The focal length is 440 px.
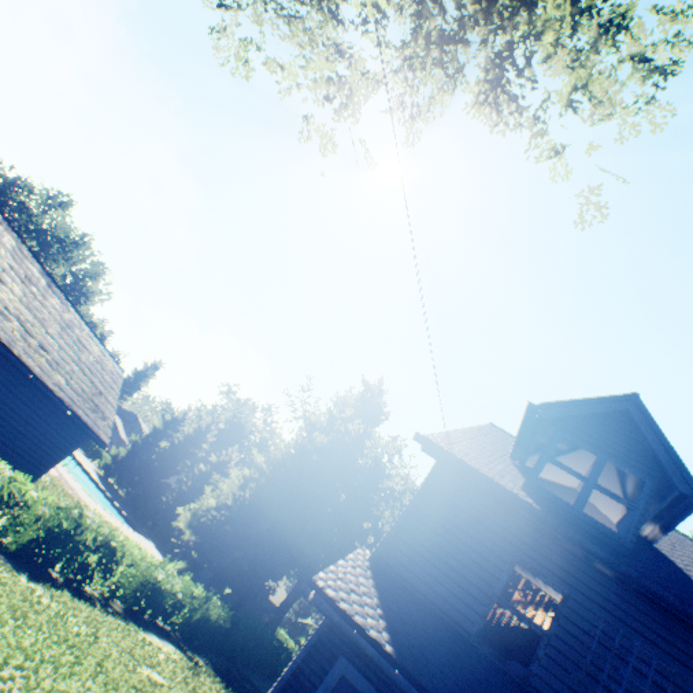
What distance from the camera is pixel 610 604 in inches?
283

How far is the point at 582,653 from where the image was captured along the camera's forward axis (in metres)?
6.82

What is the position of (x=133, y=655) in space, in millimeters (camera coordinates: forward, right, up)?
(12654, -5769, -8463)

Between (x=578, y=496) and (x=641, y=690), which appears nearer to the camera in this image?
(x=641, y=690)

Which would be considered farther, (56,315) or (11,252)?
(56,315)

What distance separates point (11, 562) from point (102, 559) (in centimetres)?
367

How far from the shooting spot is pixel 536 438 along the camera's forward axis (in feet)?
33.7

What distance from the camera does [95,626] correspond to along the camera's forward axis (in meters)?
12.5

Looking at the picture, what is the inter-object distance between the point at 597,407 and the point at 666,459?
1.53m

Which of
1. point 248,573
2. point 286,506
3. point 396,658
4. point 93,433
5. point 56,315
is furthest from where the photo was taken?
point 286,506

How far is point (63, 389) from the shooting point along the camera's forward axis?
1520 cm

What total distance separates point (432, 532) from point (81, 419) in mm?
13279

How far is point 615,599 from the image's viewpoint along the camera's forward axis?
7.22 metres

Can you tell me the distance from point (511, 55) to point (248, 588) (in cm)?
3841

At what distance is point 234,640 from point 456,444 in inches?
991

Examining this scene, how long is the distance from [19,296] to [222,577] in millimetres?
28873

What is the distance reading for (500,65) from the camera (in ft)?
23.0

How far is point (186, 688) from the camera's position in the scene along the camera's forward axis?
13065 millimetres

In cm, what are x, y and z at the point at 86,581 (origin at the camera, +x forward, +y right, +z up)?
(1550, -862, -787)

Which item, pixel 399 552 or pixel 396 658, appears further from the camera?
pixel 399 552

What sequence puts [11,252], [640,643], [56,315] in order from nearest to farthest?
[640,643], [11,252], [56,315]

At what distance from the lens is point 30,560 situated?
43.0ft

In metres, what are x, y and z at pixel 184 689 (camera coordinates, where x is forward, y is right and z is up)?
(12.45, -4.33, -9.29)
